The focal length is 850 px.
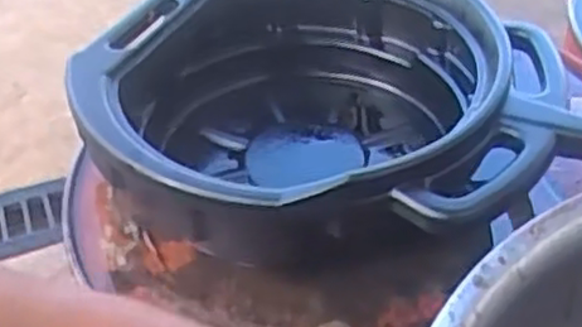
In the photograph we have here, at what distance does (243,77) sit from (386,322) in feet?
1.217

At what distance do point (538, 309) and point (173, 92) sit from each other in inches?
21.42

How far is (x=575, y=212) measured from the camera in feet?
1.792

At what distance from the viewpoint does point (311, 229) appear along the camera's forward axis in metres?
0.665

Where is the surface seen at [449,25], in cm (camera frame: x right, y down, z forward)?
(16.5, -14.4, 87.8)

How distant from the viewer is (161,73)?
963 mm

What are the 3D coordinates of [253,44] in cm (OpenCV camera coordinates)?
(-4.1, -13.2, 95.1)

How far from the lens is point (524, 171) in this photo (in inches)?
26.72

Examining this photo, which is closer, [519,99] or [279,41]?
[519,99]

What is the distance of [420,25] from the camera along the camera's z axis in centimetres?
93.3

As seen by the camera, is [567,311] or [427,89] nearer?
[567,311]

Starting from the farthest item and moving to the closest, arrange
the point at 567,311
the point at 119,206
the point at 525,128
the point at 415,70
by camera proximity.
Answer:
the point at 415,70
the point at 119,206
the point at 525,128
the point at 567,311

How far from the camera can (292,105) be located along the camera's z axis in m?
0.976

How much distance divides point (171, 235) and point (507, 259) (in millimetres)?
352

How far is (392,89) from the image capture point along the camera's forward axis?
948 millimetres

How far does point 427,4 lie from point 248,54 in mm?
209

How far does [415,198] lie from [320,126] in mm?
276

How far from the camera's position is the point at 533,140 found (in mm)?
699

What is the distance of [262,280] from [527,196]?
0.771 ft

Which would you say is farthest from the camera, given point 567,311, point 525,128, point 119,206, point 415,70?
point 415,70

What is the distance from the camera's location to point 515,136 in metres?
0.700

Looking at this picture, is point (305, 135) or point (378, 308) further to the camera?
point (305, 135)

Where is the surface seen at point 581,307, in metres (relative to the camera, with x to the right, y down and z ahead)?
(0.198, 0.098, 0.580)
